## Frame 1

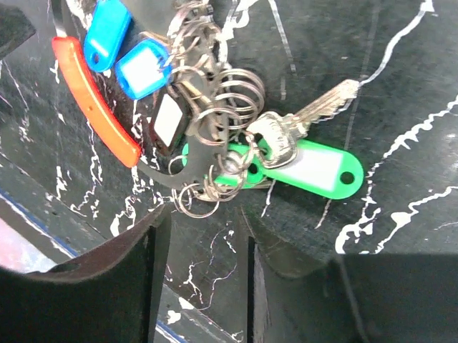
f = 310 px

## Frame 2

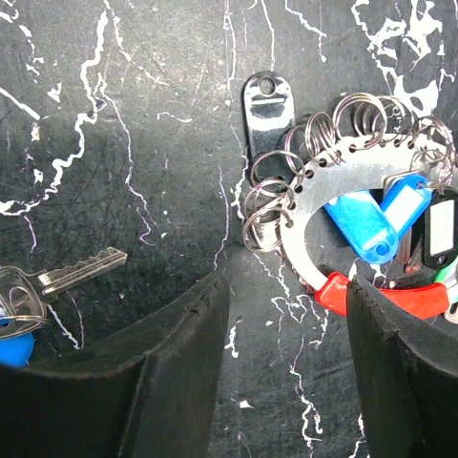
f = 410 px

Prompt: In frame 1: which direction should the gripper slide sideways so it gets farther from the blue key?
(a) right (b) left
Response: (a)

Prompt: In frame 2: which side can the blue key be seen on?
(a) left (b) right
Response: (b)

